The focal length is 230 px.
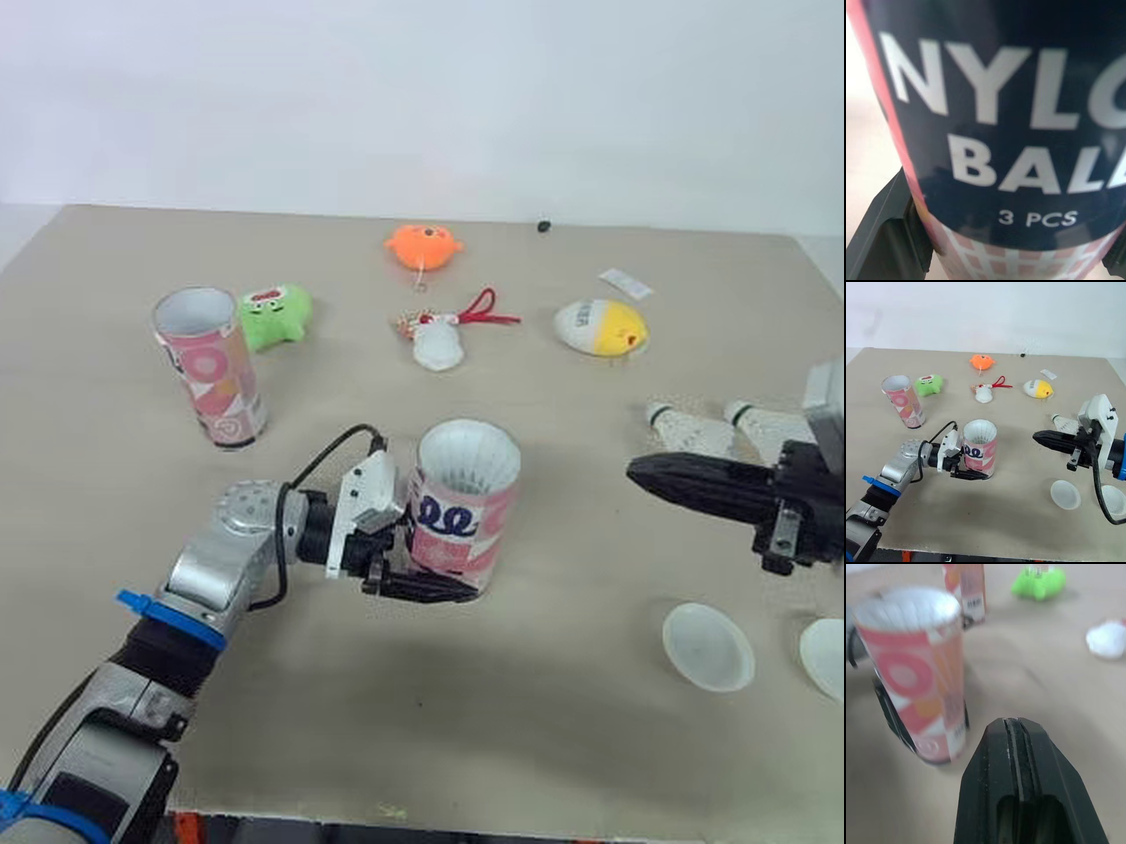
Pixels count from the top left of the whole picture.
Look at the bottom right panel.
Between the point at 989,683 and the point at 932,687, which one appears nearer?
the point at 932,687

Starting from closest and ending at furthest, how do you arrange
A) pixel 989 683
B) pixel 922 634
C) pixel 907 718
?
pixel 922 634, pixel 907 718, pixel 989 683

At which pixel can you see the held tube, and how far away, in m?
(918, 680), 0.156 m

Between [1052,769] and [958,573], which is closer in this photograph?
[1052,769]

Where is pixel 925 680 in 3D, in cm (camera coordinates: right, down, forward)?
(-4.1, -1.6, 15.7)

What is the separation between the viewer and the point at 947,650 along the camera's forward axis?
150 millimetres

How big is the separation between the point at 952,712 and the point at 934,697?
0.026 m

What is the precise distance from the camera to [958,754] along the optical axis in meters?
0.235

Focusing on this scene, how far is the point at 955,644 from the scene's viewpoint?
0.155m

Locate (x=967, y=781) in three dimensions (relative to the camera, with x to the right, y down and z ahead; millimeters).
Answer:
(-5, 22, 65)

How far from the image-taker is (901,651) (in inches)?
5.48

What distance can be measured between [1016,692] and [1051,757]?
0.747 ft

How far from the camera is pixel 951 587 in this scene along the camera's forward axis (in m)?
0.371

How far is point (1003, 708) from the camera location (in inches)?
10.81

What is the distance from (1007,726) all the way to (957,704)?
11.5 centimetres

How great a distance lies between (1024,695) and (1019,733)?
0.217m

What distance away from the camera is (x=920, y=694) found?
0.165m

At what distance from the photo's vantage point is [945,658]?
0.154 m
